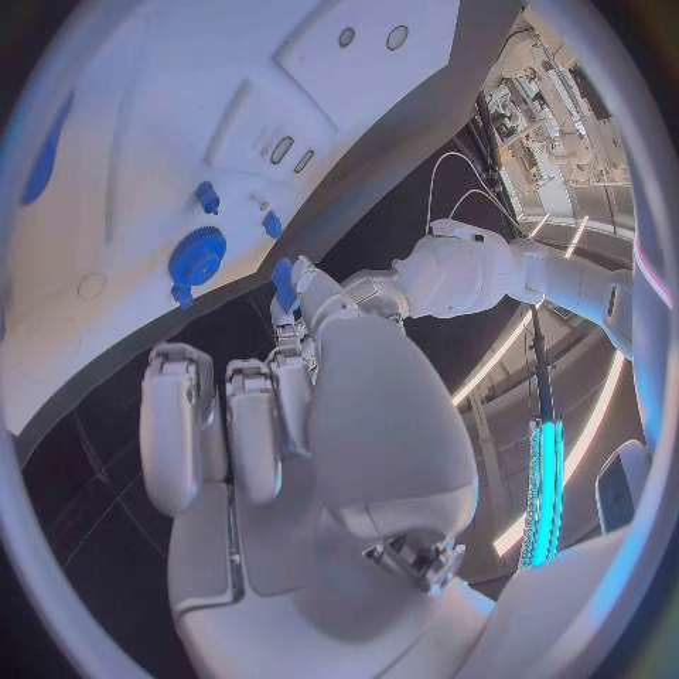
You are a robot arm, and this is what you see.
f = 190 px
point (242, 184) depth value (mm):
136
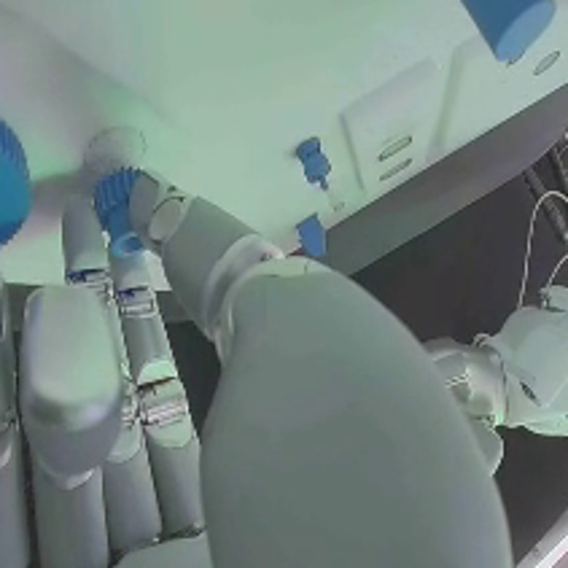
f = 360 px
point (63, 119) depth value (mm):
92
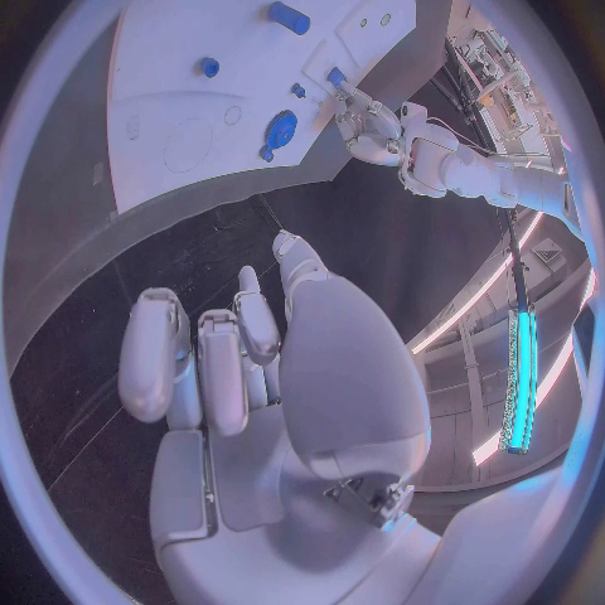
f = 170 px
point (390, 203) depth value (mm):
829
